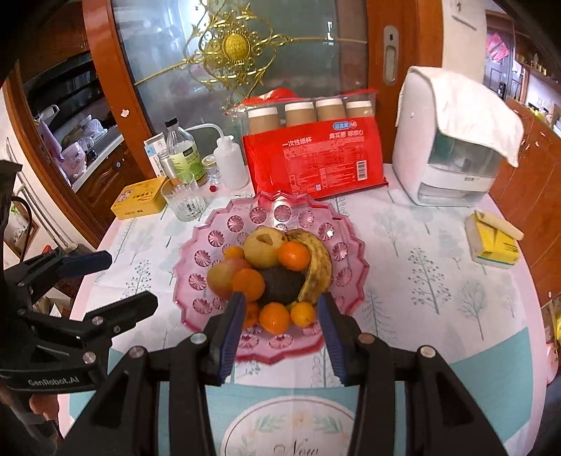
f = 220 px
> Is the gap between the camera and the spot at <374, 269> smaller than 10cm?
No
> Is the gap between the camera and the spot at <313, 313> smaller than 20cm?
No
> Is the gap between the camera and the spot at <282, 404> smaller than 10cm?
No
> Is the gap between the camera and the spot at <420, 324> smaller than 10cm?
No
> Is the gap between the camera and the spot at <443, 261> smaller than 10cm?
No
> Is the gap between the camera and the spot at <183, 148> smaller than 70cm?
Yes
